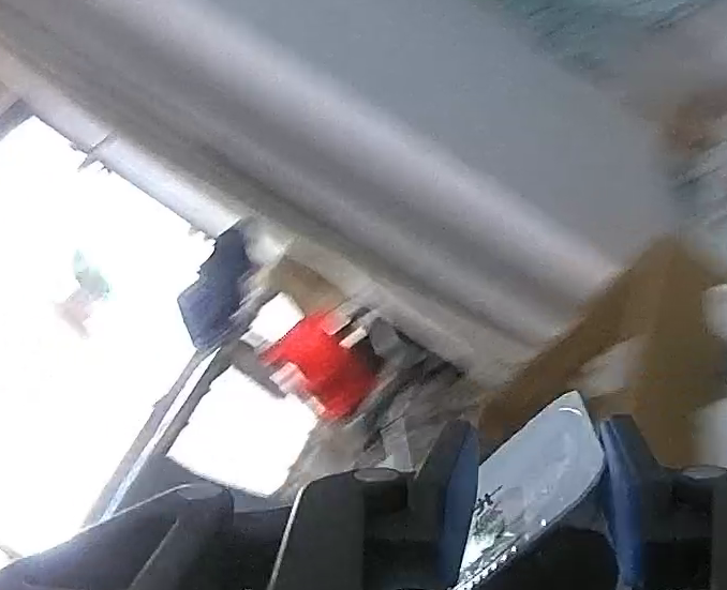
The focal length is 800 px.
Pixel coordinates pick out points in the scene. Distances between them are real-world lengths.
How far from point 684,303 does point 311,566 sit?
0.431 metres

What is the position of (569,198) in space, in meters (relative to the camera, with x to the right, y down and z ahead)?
(0.516, -0.245, 1.957)

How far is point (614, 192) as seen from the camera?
75.43 inches

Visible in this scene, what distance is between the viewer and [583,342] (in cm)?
60.4

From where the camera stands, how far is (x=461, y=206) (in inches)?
76.47

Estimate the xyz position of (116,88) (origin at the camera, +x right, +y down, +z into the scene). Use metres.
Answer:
(-0.667, -0.528, 1.991)

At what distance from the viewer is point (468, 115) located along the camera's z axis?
191.2cm

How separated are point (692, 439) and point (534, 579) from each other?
317mm

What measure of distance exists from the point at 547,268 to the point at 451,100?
48.2 cm

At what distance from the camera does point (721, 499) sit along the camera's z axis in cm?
8.4

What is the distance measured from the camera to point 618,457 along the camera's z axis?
10.7cm

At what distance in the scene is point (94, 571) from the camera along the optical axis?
8.0 cm

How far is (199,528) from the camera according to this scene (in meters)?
0.085

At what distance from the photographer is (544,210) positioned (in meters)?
1.979

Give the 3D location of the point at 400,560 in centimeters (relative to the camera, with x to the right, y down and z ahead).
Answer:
(0.3, 3.1, 9.0)

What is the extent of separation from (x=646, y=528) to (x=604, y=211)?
195.8 cm
